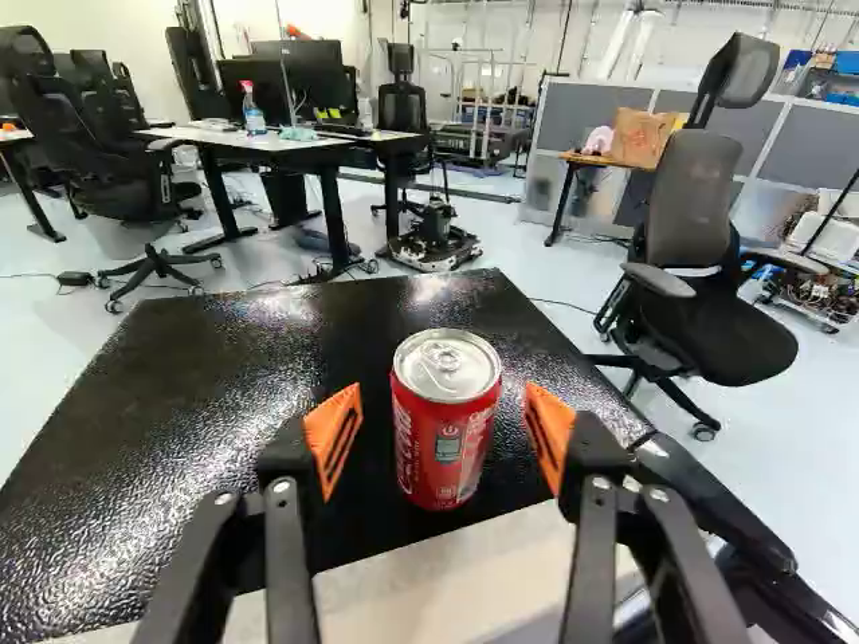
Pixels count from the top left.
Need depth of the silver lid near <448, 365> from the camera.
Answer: about 15.5 cm
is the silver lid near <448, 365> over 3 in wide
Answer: no
